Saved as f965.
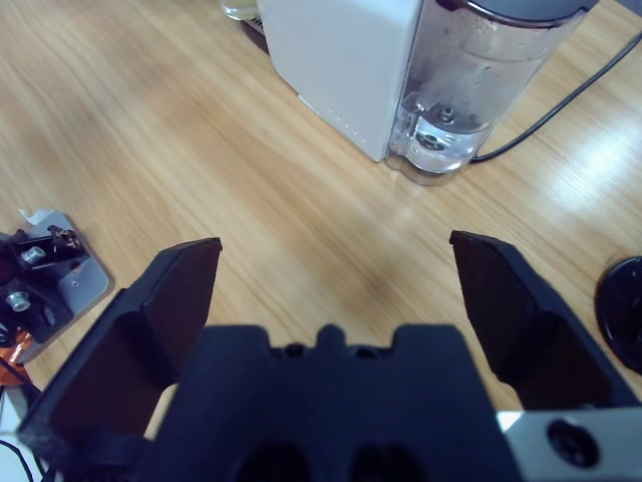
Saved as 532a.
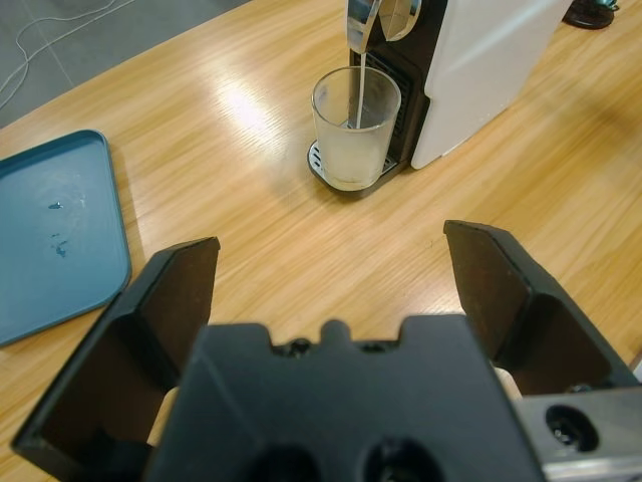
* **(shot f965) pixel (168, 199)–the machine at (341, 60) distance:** 213mm
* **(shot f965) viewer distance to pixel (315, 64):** 270mm
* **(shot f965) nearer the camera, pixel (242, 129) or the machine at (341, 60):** the machine at (341, 60)
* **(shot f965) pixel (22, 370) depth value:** 258mm
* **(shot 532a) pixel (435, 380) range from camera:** 48mm
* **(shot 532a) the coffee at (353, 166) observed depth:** 277mm
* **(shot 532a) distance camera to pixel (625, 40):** 434mm
